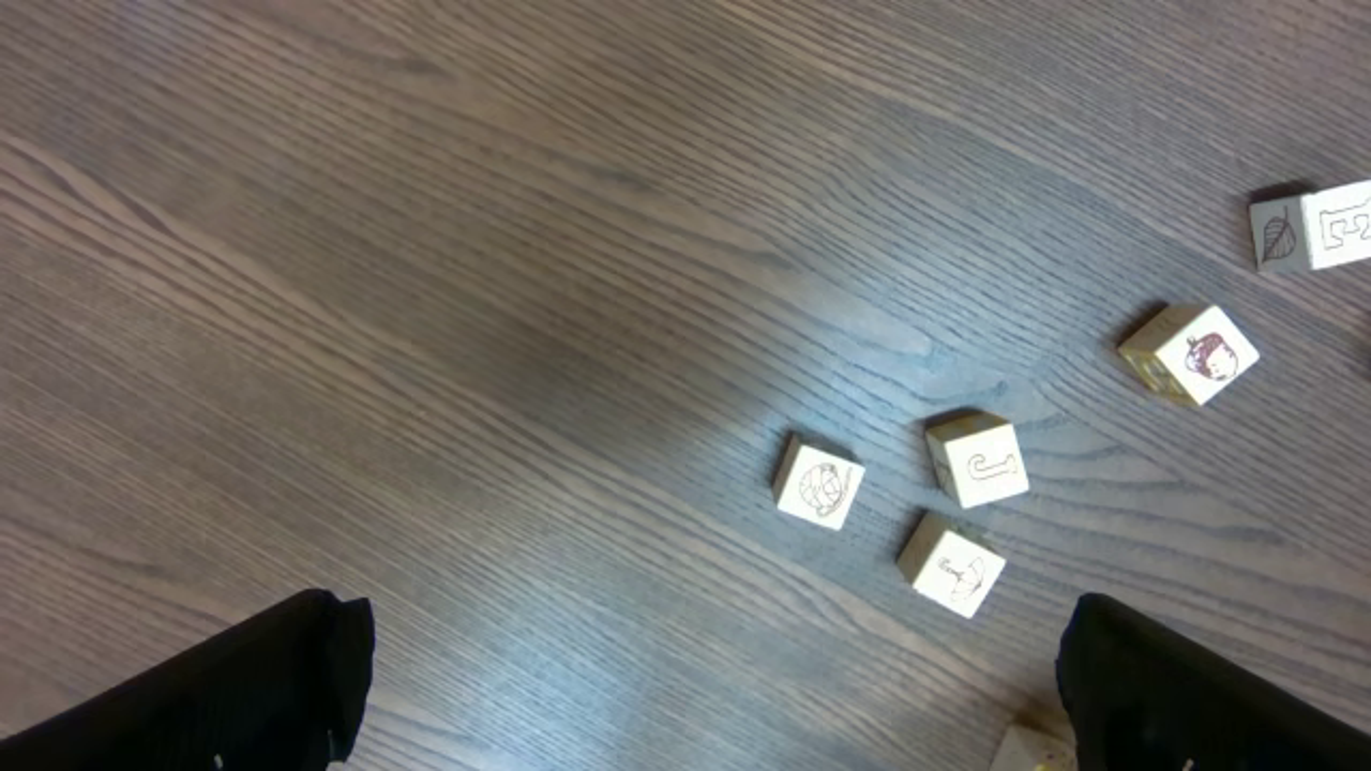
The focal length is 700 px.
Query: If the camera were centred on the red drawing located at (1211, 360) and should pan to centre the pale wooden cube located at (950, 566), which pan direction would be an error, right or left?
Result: right
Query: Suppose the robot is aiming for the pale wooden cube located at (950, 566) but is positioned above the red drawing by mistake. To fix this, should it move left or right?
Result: left
